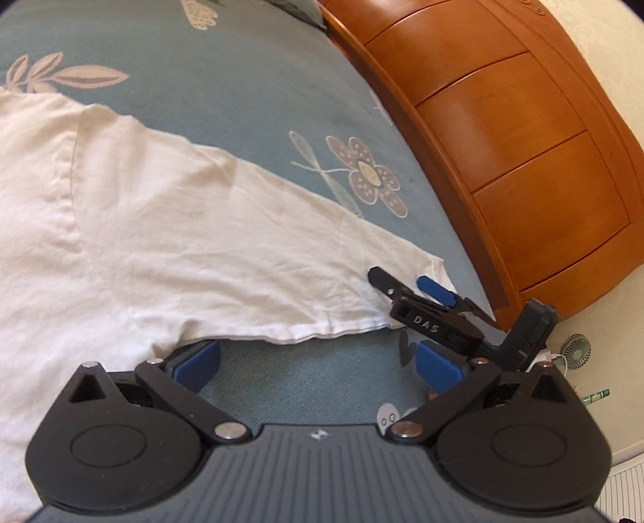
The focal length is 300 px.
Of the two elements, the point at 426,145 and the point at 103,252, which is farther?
the point at 426,145

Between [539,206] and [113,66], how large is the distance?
771 mm

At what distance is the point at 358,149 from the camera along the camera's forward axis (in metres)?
0.433

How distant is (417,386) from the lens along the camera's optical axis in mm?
283

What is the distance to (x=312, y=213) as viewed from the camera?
26.7 cm

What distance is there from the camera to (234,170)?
0.214 meters

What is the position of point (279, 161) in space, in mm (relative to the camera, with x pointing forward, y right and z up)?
(273, -37, 105)

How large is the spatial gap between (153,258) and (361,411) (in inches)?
7.19

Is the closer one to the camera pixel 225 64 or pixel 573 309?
pixel 225 64

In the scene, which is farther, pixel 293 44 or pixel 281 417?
pixel 293 44

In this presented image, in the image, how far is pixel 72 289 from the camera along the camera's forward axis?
10.7cm

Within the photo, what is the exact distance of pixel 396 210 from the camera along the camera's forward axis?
42.4 centimetres

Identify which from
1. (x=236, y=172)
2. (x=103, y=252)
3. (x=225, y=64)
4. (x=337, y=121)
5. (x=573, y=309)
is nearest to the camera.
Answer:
(x=103, y=252)

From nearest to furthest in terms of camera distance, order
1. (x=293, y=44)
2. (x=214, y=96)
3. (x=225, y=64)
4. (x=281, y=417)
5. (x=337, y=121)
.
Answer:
(x=281, y=417) → (x=214, y=96) → (x=225, y=64) → (x=337, y=121) → (x=293, y=44)

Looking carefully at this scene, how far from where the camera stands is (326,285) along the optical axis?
237 mm

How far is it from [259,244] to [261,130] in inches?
5.55

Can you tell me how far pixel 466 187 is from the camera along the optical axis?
2.009 ft

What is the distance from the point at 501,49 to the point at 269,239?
802 millimetres

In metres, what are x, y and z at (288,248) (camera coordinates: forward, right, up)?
(0.226, -0.023, 0.017)

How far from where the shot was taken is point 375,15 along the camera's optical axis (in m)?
0.630

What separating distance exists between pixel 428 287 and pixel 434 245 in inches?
5.96

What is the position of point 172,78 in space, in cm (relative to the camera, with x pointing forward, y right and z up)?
(20.7, -13.3, 17.6)

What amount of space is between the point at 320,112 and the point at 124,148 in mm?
315
